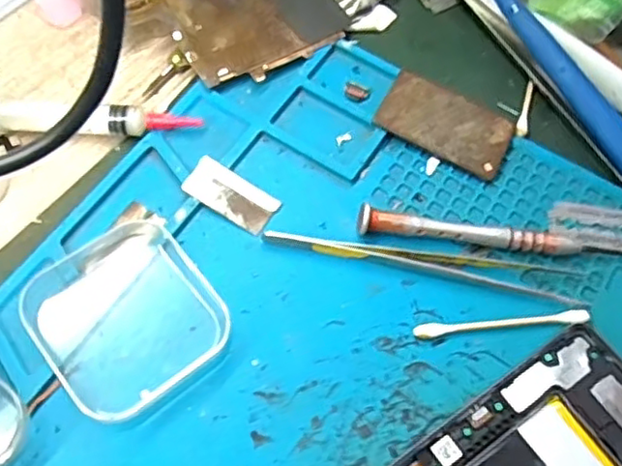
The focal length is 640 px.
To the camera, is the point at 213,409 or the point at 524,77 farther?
the point at 524,77

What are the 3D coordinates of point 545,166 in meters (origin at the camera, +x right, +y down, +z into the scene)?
(0.108, -0.031, 0.304)

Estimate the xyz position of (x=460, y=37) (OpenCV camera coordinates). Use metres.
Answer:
(0.079, -0.104, 0.344)

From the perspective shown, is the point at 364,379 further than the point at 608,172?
No

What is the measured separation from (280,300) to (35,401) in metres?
0.10

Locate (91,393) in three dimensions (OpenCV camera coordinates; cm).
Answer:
(-8.0, 5.8, 23.0)

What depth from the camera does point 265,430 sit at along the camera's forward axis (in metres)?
0.23

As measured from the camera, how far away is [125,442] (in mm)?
227

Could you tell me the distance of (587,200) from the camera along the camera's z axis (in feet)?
0.98

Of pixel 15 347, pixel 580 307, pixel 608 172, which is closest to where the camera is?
pixel 15 347

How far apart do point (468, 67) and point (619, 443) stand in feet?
0.62

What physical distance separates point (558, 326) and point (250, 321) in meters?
0.12

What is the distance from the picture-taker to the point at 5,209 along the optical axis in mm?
271

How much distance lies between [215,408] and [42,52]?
19.9 centimetres

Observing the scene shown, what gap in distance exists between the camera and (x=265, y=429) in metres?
0.23

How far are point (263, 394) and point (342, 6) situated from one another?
202mm

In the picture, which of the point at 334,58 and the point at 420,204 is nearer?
the point at 420,204

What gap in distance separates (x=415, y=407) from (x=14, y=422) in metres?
0.15

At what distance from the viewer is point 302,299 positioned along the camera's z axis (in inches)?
10.29

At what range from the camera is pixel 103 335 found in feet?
0.80

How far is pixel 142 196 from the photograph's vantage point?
275mm

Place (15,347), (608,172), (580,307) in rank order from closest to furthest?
(15,347)
(580,307)
(608,172)

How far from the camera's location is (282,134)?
296 millimetres
